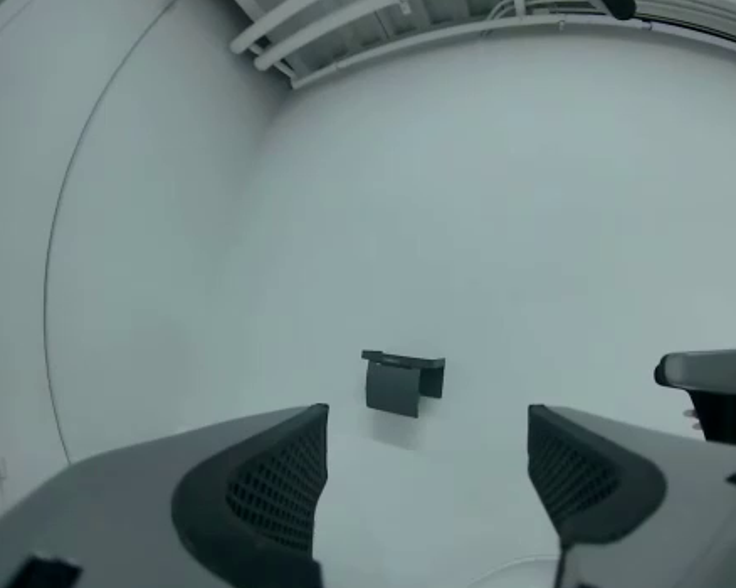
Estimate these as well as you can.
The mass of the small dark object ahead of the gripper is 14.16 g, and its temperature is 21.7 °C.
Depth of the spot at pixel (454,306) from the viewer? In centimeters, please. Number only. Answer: 59.7
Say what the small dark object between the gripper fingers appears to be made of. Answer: It looks like it is made of dark plastic or metal.
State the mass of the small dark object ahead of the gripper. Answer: Its mass is 14.16 g.
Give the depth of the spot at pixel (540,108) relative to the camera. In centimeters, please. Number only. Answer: 58.5
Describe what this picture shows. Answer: Two gripper fingers with dark, textured pads point toward a small dark object with flat panels against a plain pale surface, with pipes or rails along the top edge.
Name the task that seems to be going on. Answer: Possibly reaching for a small object.
